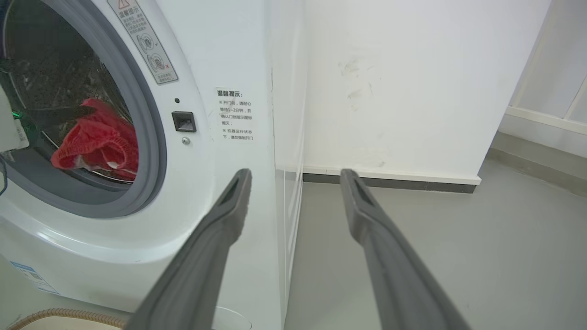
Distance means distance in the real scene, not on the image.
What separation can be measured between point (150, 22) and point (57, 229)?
41.8cm

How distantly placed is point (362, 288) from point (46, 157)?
2.338ft

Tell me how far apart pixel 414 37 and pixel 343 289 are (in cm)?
73.5

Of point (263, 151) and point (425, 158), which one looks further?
point (425, 158)

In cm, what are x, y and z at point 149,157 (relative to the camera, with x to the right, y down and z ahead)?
(-16.6, -0.6, 26.2)

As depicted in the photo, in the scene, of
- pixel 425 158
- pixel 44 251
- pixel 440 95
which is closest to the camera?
pixel 44 251

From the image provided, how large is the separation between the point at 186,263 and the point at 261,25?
16.6 centimetres

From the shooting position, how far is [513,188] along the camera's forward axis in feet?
2.90

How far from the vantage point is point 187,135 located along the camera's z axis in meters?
0.24

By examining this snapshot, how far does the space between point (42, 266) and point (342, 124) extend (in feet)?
2.85

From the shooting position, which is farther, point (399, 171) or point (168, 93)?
point (399, 171)

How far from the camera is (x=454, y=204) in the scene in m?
0.82

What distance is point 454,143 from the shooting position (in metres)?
0.78

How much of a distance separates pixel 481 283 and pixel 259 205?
2.191 ft

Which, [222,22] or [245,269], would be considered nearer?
[222,22]

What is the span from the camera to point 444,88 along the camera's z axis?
705 mm

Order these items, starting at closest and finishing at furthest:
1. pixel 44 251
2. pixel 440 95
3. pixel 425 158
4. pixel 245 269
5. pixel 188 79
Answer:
pixel 188 79
pixel 245 269
pixel 44 251
pixel 440 95
pixel 425 158

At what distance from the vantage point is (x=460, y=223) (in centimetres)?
73.7

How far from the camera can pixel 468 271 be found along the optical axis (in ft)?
1.94

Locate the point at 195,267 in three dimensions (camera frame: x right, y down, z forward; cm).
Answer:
(-2.7, 2.9, 6.2)

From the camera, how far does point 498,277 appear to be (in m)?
0.57

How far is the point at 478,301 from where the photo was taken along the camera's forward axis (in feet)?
1.71

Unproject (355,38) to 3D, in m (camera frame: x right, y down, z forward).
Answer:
(0.195, -0.380, 0.681)
